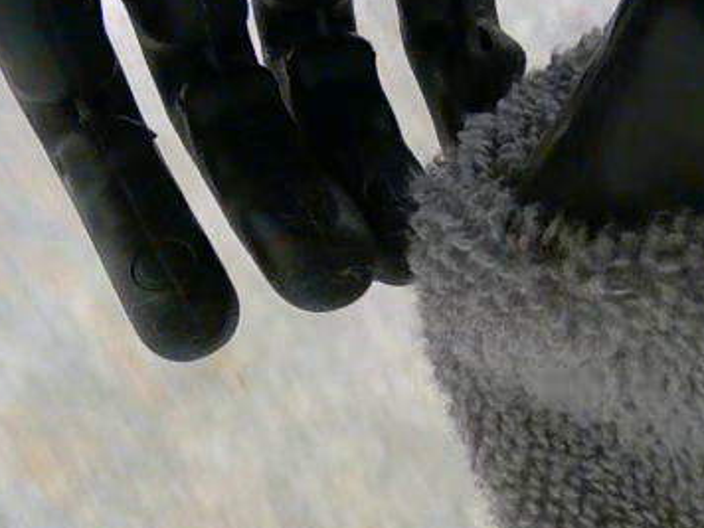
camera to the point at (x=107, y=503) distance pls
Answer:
555 mm
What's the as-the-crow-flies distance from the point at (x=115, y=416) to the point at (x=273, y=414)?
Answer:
114 mm
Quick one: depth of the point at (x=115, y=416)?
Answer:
570 mm
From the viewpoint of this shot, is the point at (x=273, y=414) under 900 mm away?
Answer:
yes
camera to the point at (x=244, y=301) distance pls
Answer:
595 mm
